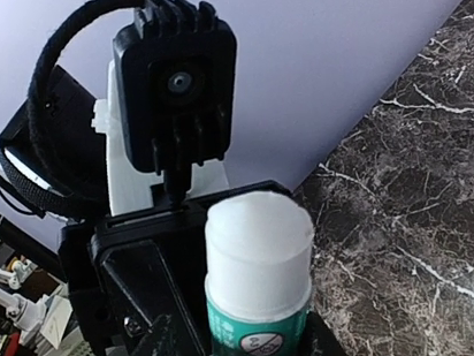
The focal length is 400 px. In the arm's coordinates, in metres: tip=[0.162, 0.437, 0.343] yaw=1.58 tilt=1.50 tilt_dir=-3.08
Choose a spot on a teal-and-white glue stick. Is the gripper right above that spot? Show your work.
Teal-and-white glue stick: at (259, 232)
Spot straight below the gripper: below the picture
Error right in the picture ≈ 0.030 m
Error up in the picture ≈ -0.003 m
Picture right, in the arm's axes = (cos(yaw), sin(yaw)) = (cos(1.58), sin(1.58)) = (-0.009, 1.000)
Picture up, in the arm's axes = (-sin(yaw), cos(yaw)) = (-1.000, -0.009)
Move = error right × picture right + error up × picture up = 0.030 × (-0.009, 1.000) + (-0.003) × (-1.000, -0.009) = (0.003, 0.030) m
New position = tip + move = (0.162, 0.437) + (0.003, 0.030) = (0.165, 0.467) m
Length of the move = √(0.003² + 0.030²) = 0.030 m
Lined up (within 0.02 m)? 0.030 ≥ 0.02, so no
